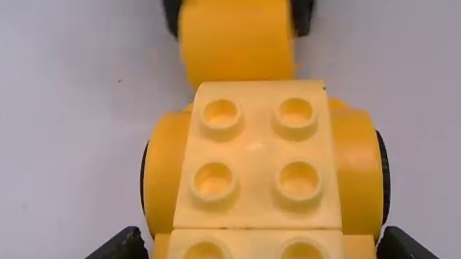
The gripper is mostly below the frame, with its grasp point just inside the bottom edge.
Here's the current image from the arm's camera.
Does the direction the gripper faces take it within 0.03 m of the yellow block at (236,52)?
No.
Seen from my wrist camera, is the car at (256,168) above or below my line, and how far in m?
Up by 0.028 m.
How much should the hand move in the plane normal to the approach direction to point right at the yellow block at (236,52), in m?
Left by 0.006 m, up by 0.040 m.
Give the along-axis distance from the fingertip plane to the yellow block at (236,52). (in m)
0.036 m.
